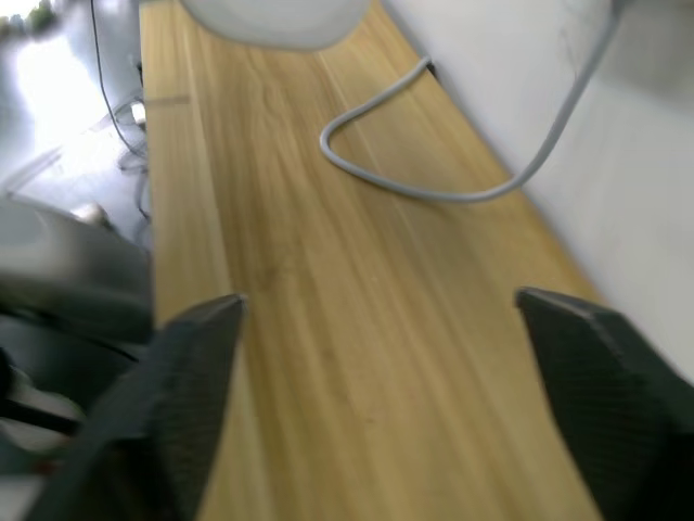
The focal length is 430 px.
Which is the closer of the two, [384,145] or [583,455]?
[583,455]

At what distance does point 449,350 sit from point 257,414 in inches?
5.39

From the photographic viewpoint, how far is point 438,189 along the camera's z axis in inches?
15.27

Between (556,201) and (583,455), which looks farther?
(556,201)

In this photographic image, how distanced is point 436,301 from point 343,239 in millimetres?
95

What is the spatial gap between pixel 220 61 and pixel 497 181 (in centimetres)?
36.1

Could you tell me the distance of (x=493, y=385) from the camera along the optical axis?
28.0cm

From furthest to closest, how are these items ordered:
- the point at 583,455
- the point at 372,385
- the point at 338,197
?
the point at 338,197 > the point at 372,385 > the point at 583,455

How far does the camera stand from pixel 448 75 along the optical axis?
0.499 m

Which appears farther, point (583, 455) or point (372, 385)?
point (372, 385)

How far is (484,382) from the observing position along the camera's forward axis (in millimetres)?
282

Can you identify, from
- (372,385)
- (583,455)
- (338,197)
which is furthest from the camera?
(338,197)

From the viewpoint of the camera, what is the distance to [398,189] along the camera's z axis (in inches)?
15.00

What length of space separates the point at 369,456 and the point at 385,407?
1.25 inches

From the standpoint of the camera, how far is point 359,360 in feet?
0.968

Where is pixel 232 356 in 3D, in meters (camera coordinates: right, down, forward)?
(-0.026, 0.022, 0.097)

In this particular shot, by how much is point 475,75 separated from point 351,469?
40.6cm

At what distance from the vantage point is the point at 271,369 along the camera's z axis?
29.2cm

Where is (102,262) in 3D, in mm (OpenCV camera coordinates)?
(-237, 1, 407)

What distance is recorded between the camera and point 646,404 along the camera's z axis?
6.2 centimetres

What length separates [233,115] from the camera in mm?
453

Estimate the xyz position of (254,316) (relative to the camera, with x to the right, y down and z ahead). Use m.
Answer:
(-0.069, 0.042, 0.317)

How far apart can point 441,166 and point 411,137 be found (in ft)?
0.169
